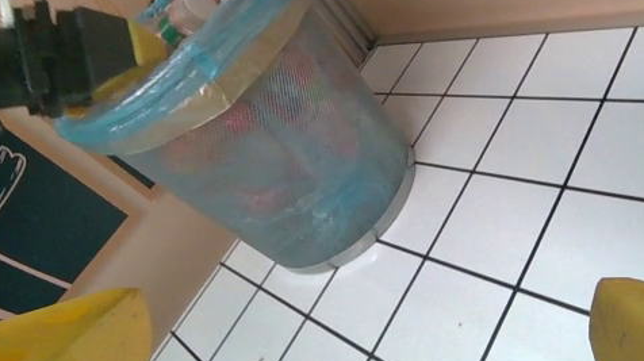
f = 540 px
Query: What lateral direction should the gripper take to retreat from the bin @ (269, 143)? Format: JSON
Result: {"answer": "right"}
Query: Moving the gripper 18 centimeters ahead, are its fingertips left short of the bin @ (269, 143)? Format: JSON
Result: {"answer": true}
